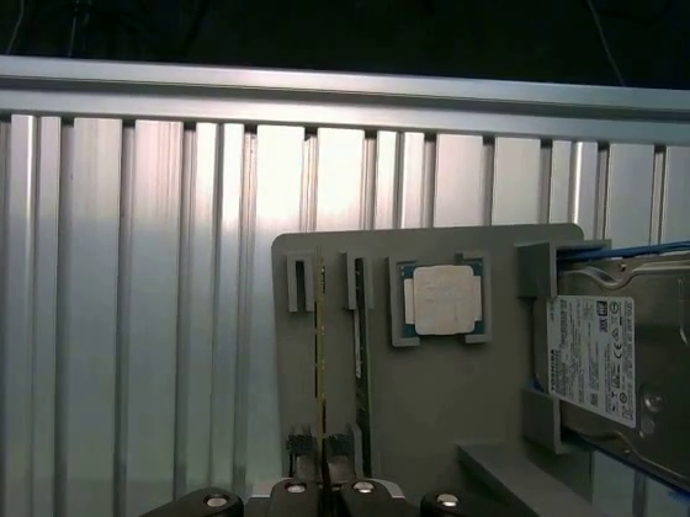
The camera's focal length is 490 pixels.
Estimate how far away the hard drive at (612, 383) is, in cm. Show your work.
Real size ≈ 10.1 cm
Edge pixels: (612, 259), (612, 454)
Size in pixels = 454 - 259 = 195 px
Distance from the camera = focal length * real size / size in pixels = 490 * 10.1 / 195 = 25.4 cm
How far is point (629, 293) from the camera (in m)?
0.22
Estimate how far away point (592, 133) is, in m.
0.32
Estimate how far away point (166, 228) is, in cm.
31.8
